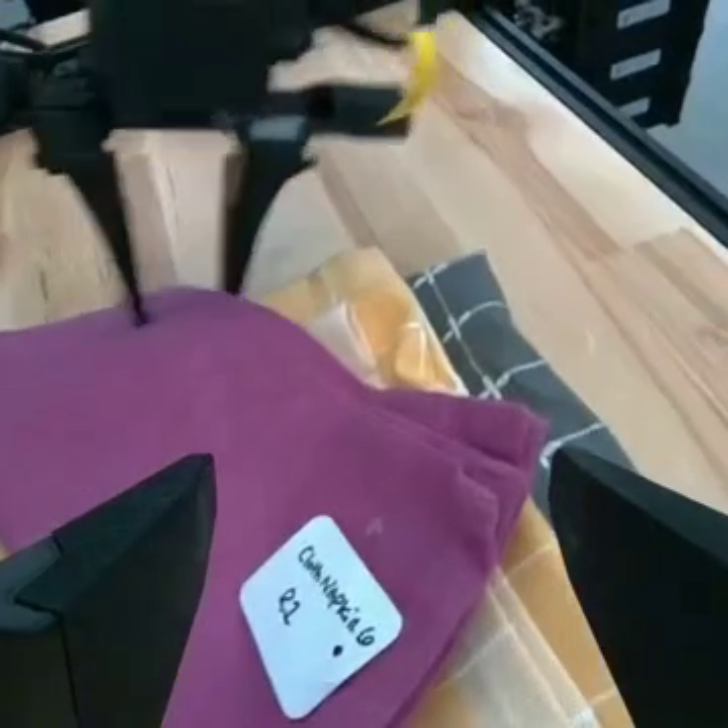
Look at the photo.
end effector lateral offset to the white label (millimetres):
12 left
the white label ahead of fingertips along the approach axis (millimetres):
64
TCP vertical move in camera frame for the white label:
down
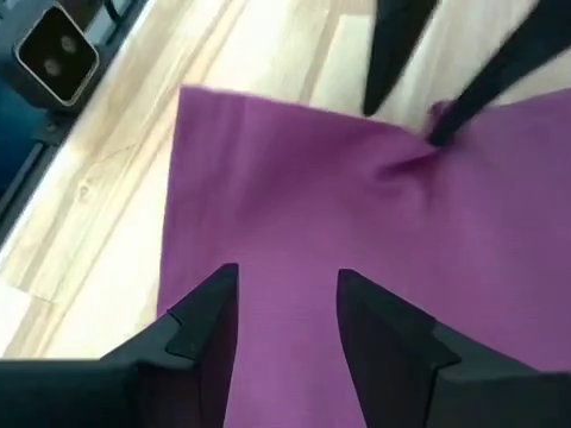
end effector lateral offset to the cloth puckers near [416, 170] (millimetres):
61 right
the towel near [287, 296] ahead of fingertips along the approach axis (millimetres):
43
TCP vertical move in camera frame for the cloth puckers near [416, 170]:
up
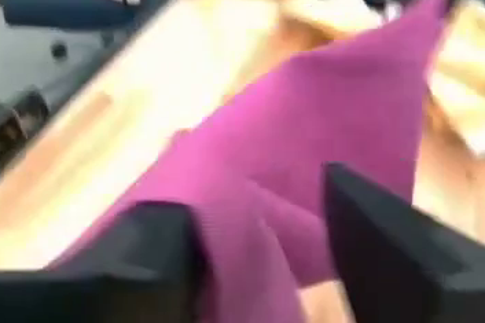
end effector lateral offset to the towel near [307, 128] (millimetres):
16 right
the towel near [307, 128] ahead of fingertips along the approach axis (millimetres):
36
